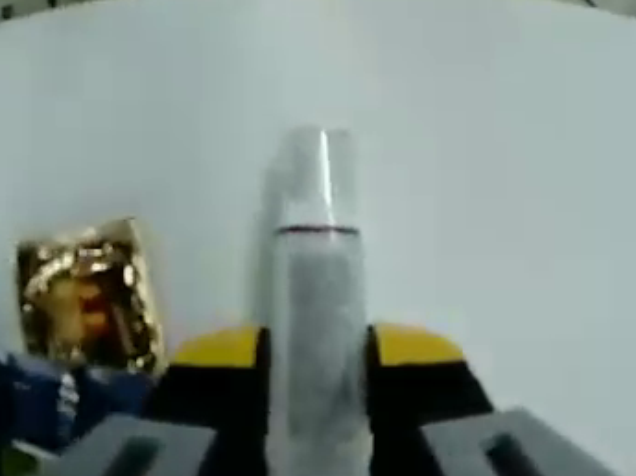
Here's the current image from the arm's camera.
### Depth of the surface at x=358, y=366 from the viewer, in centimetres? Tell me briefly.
The surface at x=358, y=366 sits 11.1cm from the camera.

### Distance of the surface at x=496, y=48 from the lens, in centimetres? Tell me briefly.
In this image, the depth of the surface at x=496, y=48 is roughly 21.4cm.

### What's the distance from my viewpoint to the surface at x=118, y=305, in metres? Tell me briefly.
The distance from the camera to the surface at x=118, y=305 is 0.137m.

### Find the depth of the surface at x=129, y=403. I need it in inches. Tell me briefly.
In camera coordinates, the surface at x=129, y=403 has a depth of 4.8in.

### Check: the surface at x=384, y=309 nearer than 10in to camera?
yes

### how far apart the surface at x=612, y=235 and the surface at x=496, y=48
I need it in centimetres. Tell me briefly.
The distance from the surface at x=612, y=235 to the surface at x=496, y=48 is 14.3cm.

